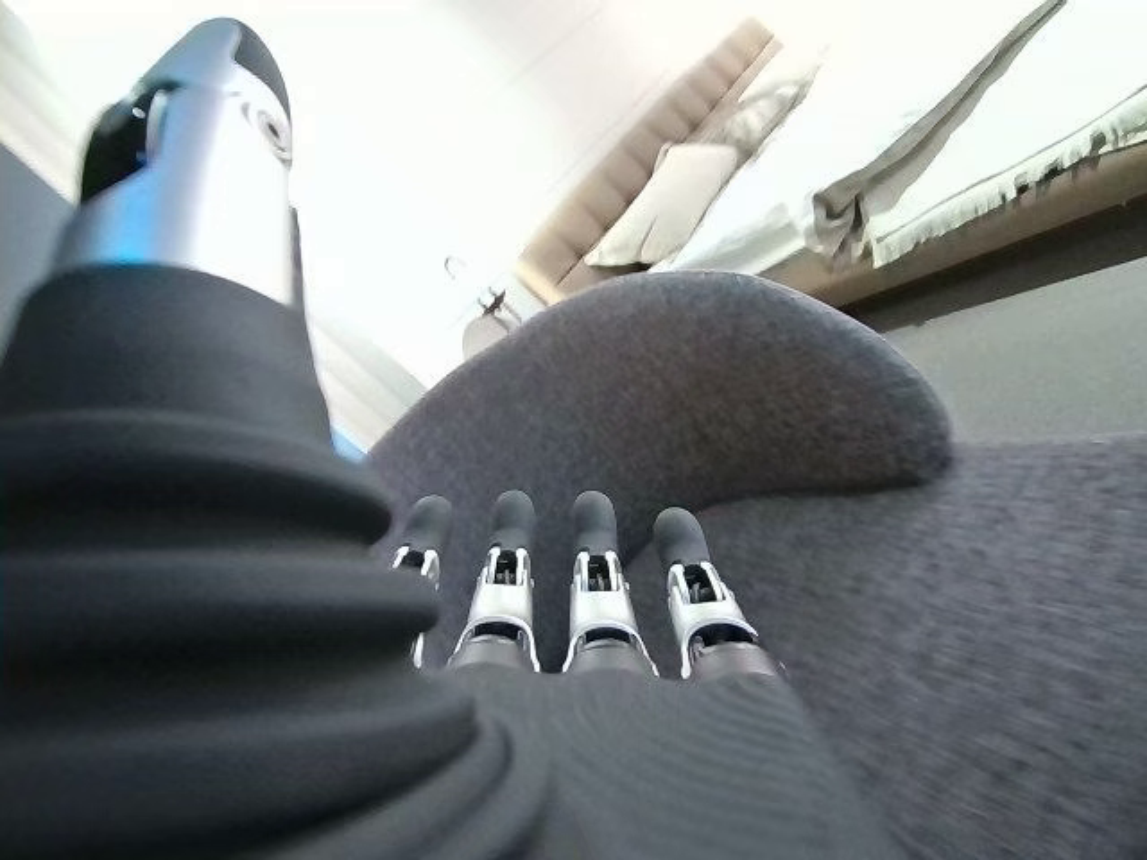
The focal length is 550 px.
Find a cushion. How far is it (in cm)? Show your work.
Location: (651, 232)
Opposite edges: (624, 264), (715, 143)
Apparent size = √((715 - 624)² + (264 - 143)²) = 151 px
True size ≈ 65.2 cm
Depth = focal length × true size / apparent size = 550 × 65.2 / 151 = 237.5 cm
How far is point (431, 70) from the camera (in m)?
2.204
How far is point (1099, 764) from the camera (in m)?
0.309
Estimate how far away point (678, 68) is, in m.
2.815
